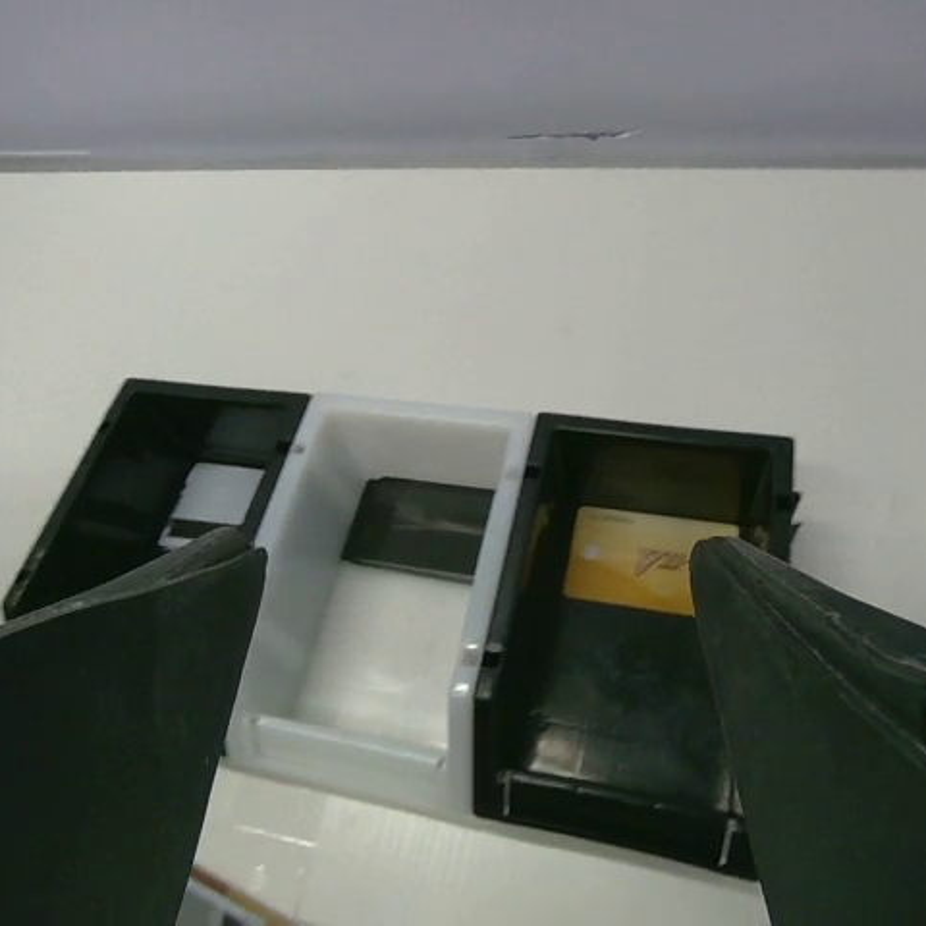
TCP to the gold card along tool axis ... 13.7 centimetres.
